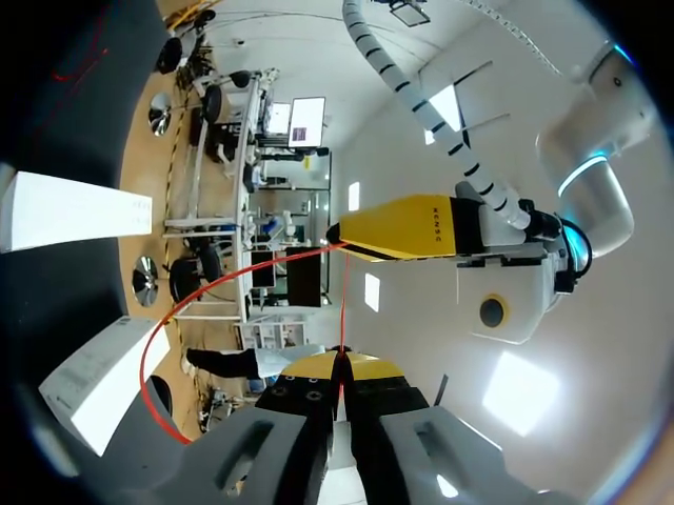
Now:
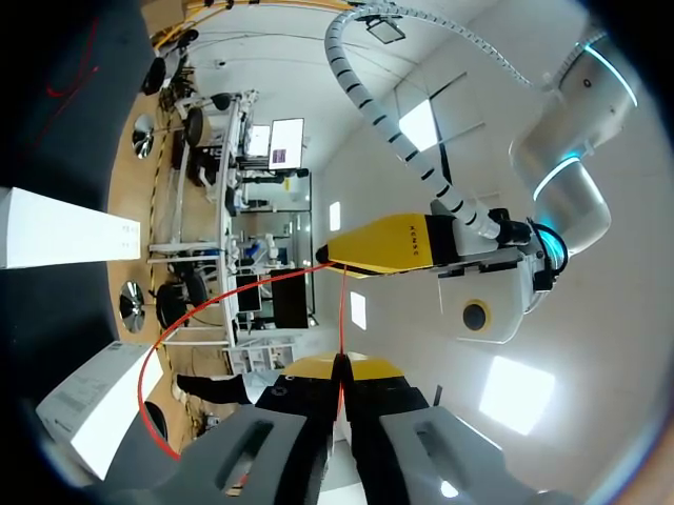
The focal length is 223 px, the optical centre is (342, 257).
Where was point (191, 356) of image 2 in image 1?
[202, 329]
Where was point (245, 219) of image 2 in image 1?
[263, 195]
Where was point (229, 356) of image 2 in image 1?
[240, 331]
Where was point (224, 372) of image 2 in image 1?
[235, 347]
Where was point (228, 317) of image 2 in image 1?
[241, 292]
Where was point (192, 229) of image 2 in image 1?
[208, 205]
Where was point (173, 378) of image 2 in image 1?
[182, 351]
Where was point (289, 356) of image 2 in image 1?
[300, 333]
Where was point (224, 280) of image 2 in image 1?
[239, 255]
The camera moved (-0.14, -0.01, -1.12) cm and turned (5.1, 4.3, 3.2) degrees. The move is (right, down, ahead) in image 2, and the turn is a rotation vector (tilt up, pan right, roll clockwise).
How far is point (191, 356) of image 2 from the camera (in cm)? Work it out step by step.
Match in image 1: (202, 329)
Lens distortion: too large to triangulate
Estimated depth ≈ 203.8 cm
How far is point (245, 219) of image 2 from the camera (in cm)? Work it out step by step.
Match in image 1: (263, 195)
Lens distortion: too large to triangulate
Estimated depth ≈ 533.5 cm
